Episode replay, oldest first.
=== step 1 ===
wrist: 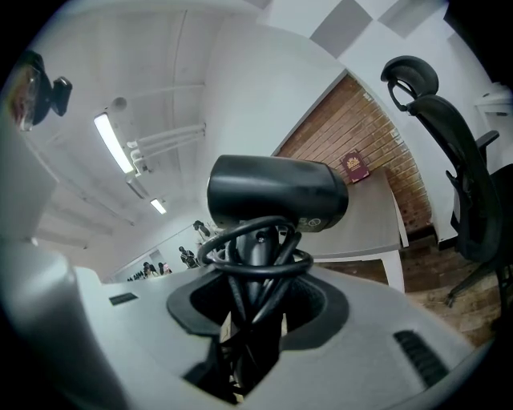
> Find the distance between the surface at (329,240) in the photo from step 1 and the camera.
It's about 0.445 m away.
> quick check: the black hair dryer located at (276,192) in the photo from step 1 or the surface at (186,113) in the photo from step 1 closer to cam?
The nearer one is the black hair dryer located at (276,192) in the photo from step 1.
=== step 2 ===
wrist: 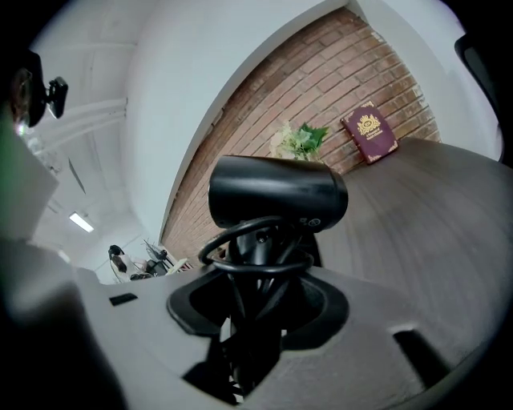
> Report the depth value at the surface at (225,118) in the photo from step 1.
About 1.447 m from the camera.
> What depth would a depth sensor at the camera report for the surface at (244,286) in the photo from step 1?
About 0.080 m.
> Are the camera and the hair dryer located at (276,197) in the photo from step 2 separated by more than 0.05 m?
Yes.
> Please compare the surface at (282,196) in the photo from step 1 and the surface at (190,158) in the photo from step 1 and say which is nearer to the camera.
The surface at (282,196) in the photo from step 1, it seems.
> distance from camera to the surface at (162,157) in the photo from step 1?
2.213 m or so.
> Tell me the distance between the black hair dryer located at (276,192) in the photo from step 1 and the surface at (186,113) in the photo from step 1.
Close to 2.599 m.
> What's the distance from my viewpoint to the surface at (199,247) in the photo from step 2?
The surface at (199,247) in the photo from step 2 sits about 1.771 m away.
